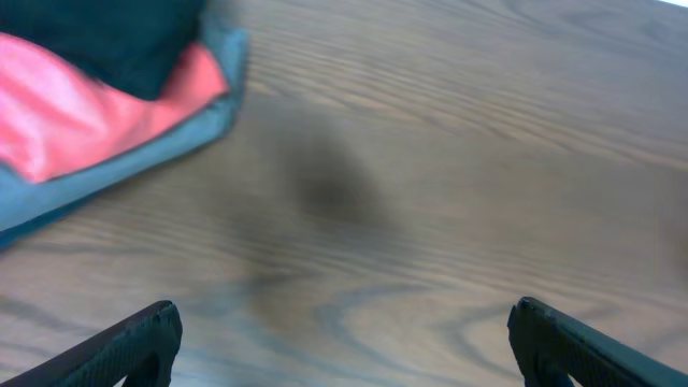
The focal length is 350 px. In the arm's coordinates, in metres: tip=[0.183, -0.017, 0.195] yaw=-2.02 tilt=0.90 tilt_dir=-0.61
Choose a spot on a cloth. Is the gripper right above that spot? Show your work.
Cloth: at (75, 123)
Spot straight below the gripper: (295, 340)
Gap right in the image ≈ -0.151 m
Gap up in the image ≈ 0.119 m
Image right, in the arm's axes = (cos(yaw), sin(yaw)) = (cos(-2.02), sin(-2.02)) = (-0.434, -0.901)
Image up, in the arm's axes = (-sin(yaw), cos(yaw)) = (0.901, -0.434)
Move = gap right × image right + gap up × image up = -0.151 × (-0.434, -0.901) + 0.119 × (0.901, -0.434) = (0.173, 0.084) m
Target = tip + move = (0.183, -0.017) + (0.173, 0.084) = (0.356, 0.067) m
Distance to move = √(0.173² + 0.084²) = 0.192 m
Lined up (within 0.02 m)? 0.192 ≥ 0.02, so no
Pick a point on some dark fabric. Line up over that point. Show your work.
Dark fabric: at (123, 38)
Spot straight below the gripper: (295, 340)
Gap right in the image ≈ -0.119 m
Gap up in the image ≈ 0.155 m
Image right, in the arm's axes = (cos(yaw), sin(yaw)) = (cos(-2.02), sin(-2.02)) = (-0.434, -0.901)
Image up, in the arm's axes = (-sin(yaw), cos(yaw)) = (0.901, -0.434)
Move = gap right × image right + gap up × image up = -0.119 × (-0.434, -0.901) + 0.155 × (0.901, -0.434) = (0.191, 0.040) m
Target = tip + move = (0.183, -0.017) + (0.191, 0.040) = (0.374, 0.023) m
Distance to move = √(0.191² + 0.040²) = 0.195 m
Lined up already (within 0.02 m)? 0.195 ≥ 0.02, so no
